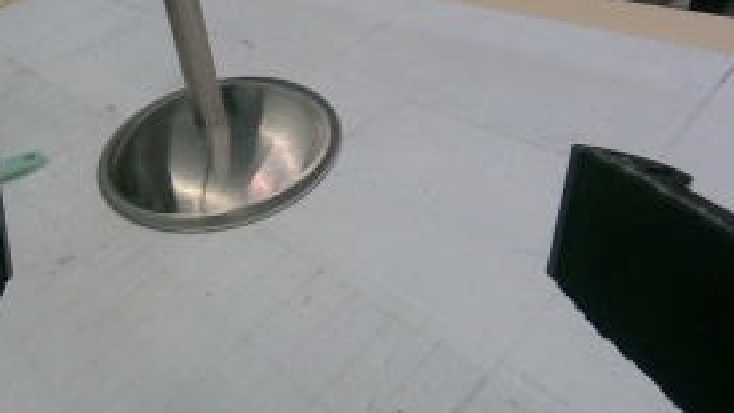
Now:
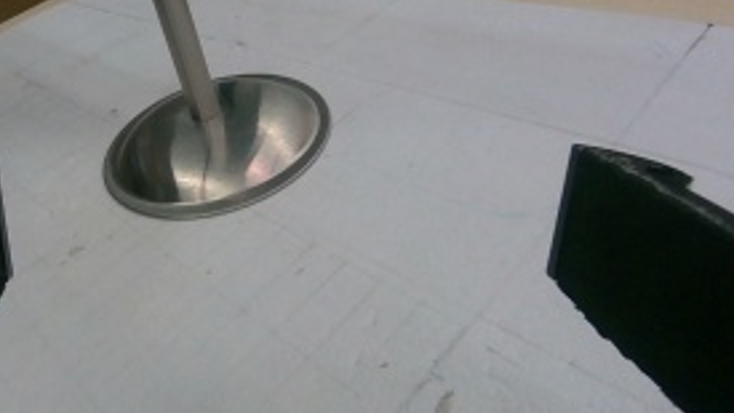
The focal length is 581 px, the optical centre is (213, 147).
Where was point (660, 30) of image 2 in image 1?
[687, 59]
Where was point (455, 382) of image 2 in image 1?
out of view
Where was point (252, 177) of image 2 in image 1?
[256, 191]
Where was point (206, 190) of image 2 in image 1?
[207, 202]
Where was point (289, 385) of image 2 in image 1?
out of view
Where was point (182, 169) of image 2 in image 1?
[182, 177]
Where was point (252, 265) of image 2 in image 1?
[256, 289]
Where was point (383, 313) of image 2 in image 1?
[396, 353]
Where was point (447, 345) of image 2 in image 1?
[465, 394]
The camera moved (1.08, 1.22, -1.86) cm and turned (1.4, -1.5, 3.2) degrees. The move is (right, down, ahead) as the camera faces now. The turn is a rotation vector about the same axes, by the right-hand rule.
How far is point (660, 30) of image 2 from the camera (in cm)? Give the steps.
Match in image 1: (687, 59)
Lens distortion: small
Corrected for the turn = (687, 59) rotated by (-1.4, 1.5, -3.2) degrees = (705, 45)
Parallax in x = 705 − 660 = 45 px
Pixels from centre = 705 − 213 = 492 px
Depth = (focal length × move right − pixels from centre × move ahead) / parallax = (581 × 1.08 − 492 × (-1.86)) / 45 = (627.48 − (-915.12)) / 45 = 1542.6 / 45 = 34.3 cm
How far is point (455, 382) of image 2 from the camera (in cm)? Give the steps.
Match in image 1: out of view, so can't triangulate
Depth ≈ 20.3 cm
